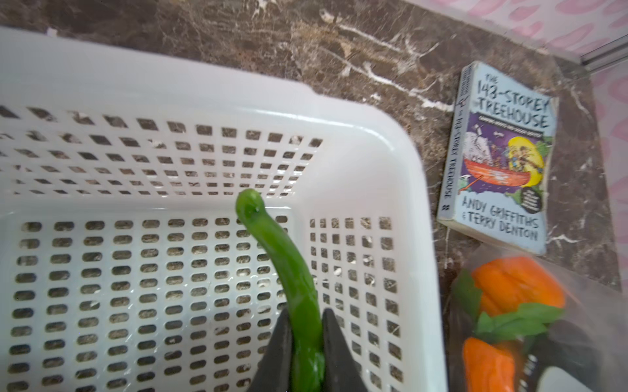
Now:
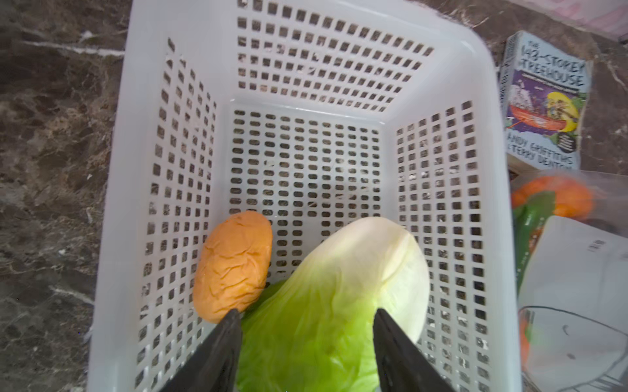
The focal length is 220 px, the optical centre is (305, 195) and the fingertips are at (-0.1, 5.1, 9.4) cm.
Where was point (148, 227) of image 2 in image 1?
out of view
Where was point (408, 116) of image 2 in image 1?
[318, 209]
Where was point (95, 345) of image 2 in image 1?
out of view
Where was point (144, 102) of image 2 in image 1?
out of view
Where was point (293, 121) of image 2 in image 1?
[139, 226]
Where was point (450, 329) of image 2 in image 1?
out of view
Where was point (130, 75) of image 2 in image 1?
out of view
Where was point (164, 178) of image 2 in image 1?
out of view
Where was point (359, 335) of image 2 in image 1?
out of view
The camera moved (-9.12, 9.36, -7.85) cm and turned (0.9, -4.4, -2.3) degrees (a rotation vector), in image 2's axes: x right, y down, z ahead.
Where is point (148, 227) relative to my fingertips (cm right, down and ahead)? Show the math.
Same point in image 1: out of view, so can't triangulate
Depth by eye: about 12.4 cm
Right of the camera = (x - centre x) * depth / focal length = (148 - 305) * 12.4 / 220 = -8.8 cm
Down from the camera = (y - centre y) * depth / focal length = (227 - 195) * 12.4 / 220 = 1.8 cm
Offset = (right, down, depth) - fingertips = (-8.8, 1.8, 12.4) - (-0.1, 5.1, 9.4) = (-8.7, -3.3, 3.0) cm
Between the fingers? no
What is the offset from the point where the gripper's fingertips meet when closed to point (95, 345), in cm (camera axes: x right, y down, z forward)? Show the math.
Same point in image 1: out of view, so can't triangulate
Depth by eye: about 9.7 cm
Right of the camera: about -9.3 cm
Down from the camera: about 6.2 cm
Offset = (right, down, depth) - fingertips = (-9.3, 6.2, 9.7) - (-0.1, 5.1, 9.4) = (-9.2, 1.1, 0.3) cm
Between the fingers? no
